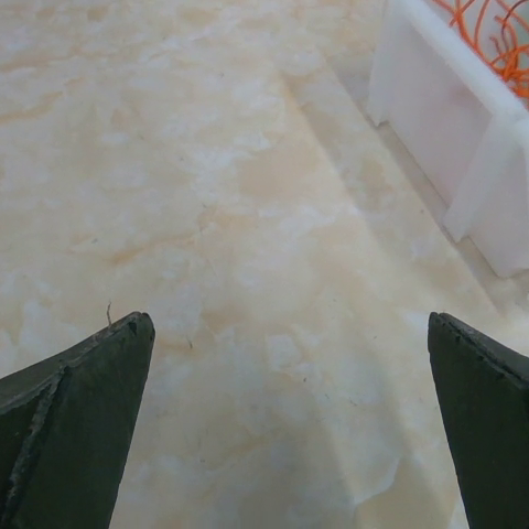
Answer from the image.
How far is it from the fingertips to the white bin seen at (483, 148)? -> From the fingertips, the distance to the white bin comes to 4.5 in.
